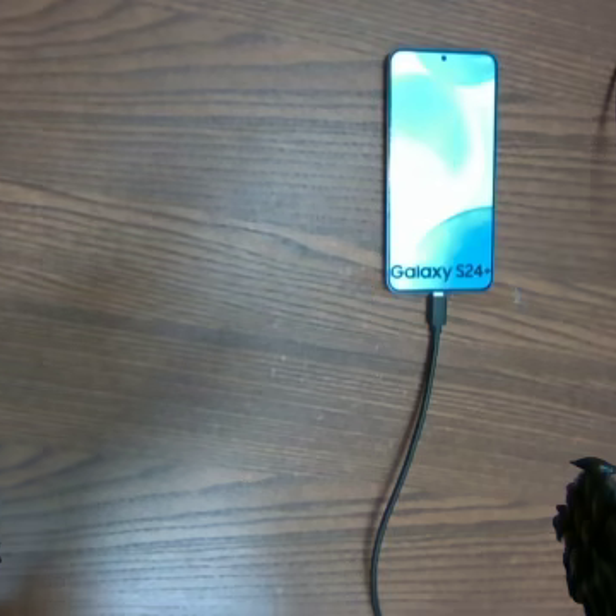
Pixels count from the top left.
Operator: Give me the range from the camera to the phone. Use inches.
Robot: 14.2 inches
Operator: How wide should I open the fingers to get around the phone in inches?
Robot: 2.9 inches
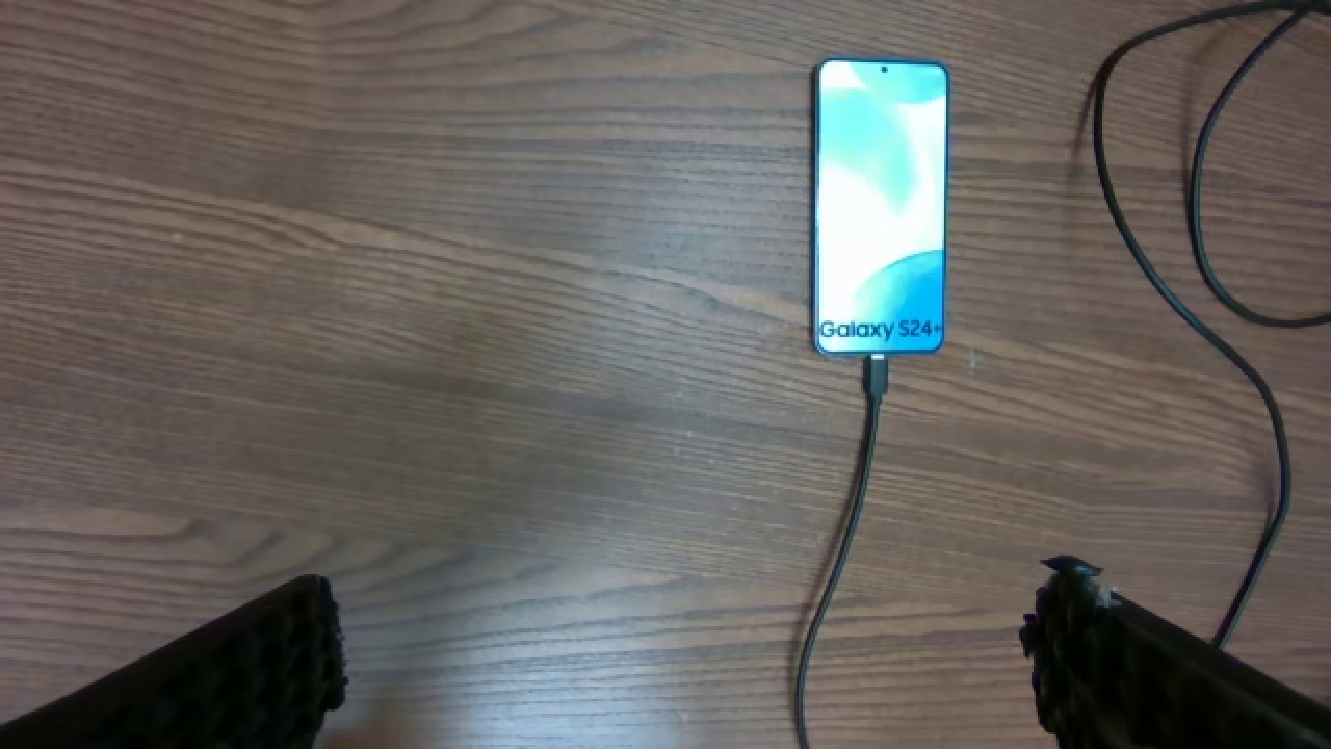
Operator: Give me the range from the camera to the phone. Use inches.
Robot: 14.2 inches
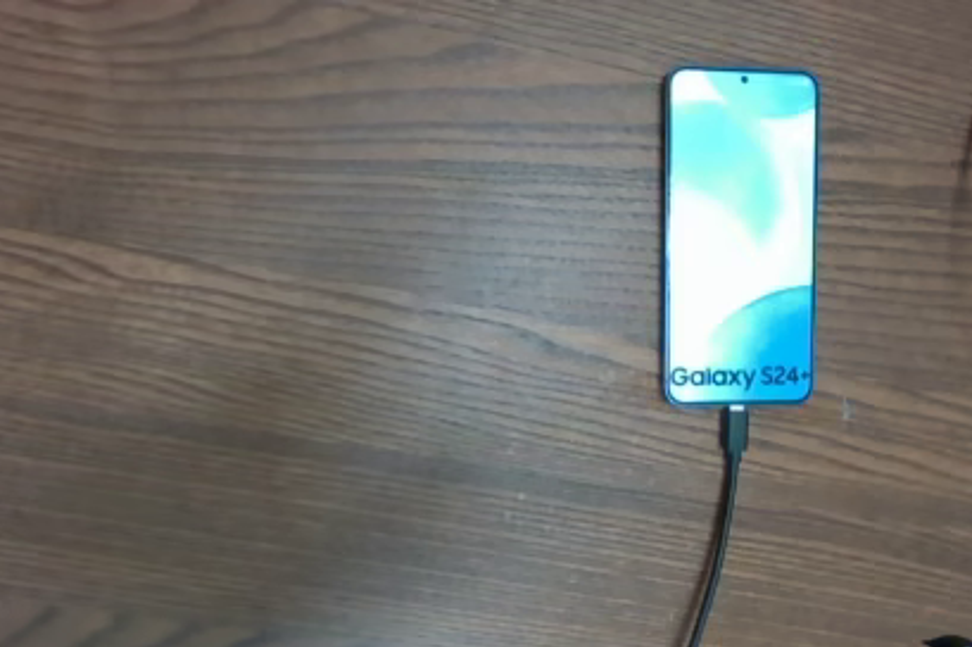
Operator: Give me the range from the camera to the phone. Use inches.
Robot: 14.2 inches
